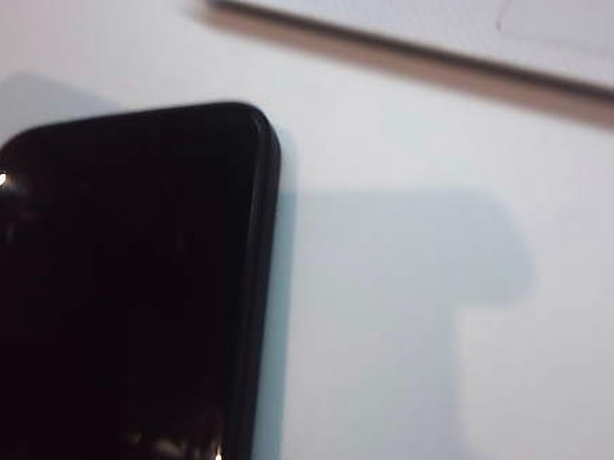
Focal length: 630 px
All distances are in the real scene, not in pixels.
The Euclidean distance from the spot at pixel (546, 286) to the spot at pixel (332, 369) measures 0.045 m.
The distance between the lens and the spot at pixel (198, 276) is 0.135 m.
The depth of the spot at pixel (199, 69) is 0.175 m.
The depth gap between the spot at pixel (552, 293) and the farther spot at pixel (349, 158) is 0.028 m.
The range from the camera to the spot at pixel (332, 369) is 0.126 m.
Seen from the camera, the spot at pixel (546, 286) lies at a depth of 0.120 m.
The z-distance from the camera to the spot at pixel (434, 434) is 0.114 m.
The vector from the spot at pixel (552, 293) to the spot at pixel (198, 276) has a length of 0.072 m.
